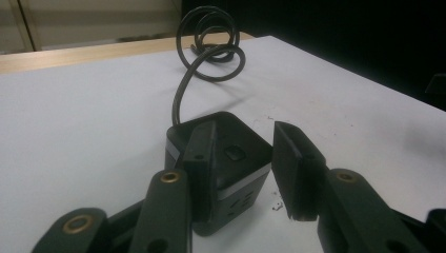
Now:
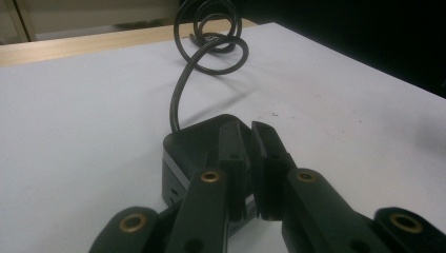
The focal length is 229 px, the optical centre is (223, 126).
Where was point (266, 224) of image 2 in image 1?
[260, 214]
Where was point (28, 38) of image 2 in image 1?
[34, 50]
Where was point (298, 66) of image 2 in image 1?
[293, 75]
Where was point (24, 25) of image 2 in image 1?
[31, 39]
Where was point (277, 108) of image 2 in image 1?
[272, 112]
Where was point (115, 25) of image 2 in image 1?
[118, 39]
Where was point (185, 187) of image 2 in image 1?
hidden
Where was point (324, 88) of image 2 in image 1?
[318, 95]
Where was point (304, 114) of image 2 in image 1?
[298, 118]
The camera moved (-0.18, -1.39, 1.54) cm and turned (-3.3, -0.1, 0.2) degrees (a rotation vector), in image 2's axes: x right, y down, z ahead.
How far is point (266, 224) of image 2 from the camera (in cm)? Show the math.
Same point in image 1: (260, 214)
Lens distortion: small
Corrected for the turn = (260, 214) rotated by (3.3, 0.1, -0.2) degrees = (260, 199)
Disparity in y = 199 − 224 = -25 px
Pixels from centre = 199 − 126 = 73 px
Depth = (focal length × move down − pixels from centre × move ahead) / disparity = (229 × (-1.39) − 73 × 1.54) / (-25) = (-318.31 − 112.42) / (-25) = -430.73 / (-25) = 17.2 cm
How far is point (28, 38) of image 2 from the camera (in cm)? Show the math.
Same point in image 1: (34, 50)
Lens distortion: small
Corrected for the turn = (34, 50) rotated by (3.3, 0.1, -0.2) degrees = (30, 36)
Disparity in x = 30 − 28 = 2 px, too small to triangulate
Estimated depth ≈ 116.0 cm
